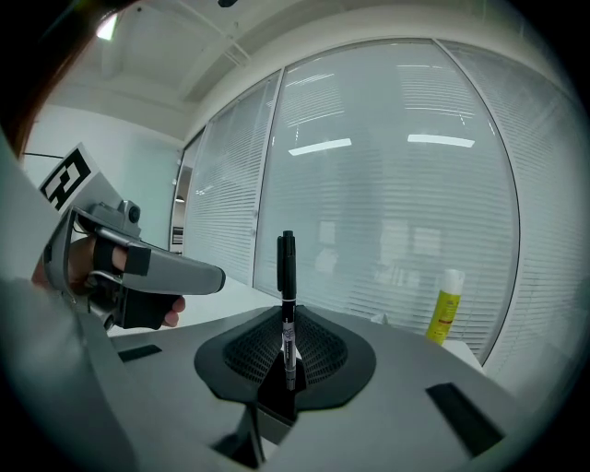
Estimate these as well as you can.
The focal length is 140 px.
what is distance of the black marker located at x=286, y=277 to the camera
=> 3.9 in
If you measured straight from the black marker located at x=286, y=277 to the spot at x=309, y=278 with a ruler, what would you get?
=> 17.9 in
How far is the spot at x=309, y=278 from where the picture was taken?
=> 20.8 in
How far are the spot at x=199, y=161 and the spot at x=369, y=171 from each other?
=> 61.5 in
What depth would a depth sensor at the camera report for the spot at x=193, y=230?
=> 43.0 in
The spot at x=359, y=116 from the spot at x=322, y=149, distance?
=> 8.5 in
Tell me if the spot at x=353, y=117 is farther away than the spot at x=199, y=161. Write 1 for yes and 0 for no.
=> 0
